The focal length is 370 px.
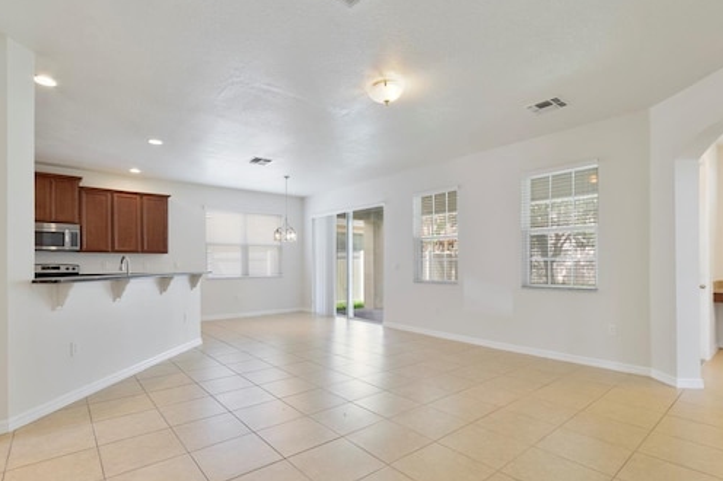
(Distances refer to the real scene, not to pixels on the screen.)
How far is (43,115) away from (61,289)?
2394 mm

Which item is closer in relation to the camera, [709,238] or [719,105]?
[719,105]

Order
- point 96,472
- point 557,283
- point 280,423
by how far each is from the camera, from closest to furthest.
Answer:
point 96,472, point 280,423, point 557,283

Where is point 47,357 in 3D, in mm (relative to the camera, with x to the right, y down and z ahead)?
(-2532, 955, 2828)

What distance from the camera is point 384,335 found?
6.13m

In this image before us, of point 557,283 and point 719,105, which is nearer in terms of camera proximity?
point 719,105

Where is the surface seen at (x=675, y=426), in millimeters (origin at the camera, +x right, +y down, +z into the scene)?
(2331, 1393, 2669)

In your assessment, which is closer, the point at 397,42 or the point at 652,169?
the point at 397,42

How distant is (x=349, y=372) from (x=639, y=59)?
152 inches

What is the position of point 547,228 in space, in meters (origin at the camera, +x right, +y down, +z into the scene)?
(2.41, -0.13, 4.84)

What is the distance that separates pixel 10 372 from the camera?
2.53 meters

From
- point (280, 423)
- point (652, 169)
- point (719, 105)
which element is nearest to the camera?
point (280, 423)

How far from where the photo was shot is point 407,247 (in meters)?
6.64

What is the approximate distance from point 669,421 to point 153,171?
7651 millimetres

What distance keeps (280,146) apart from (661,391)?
5.11 m

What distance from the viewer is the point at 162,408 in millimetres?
2945

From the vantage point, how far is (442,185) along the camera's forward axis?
612 centimetres

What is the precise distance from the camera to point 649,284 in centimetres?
397

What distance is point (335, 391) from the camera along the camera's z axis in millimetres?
3397

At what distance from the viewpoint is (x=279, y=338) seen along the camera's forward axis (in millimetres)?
5791

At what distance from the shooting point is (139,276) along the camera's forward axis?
3892 millimetres

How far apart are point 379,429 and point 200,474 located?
122 cm

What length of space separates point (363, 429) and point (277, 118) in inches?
130
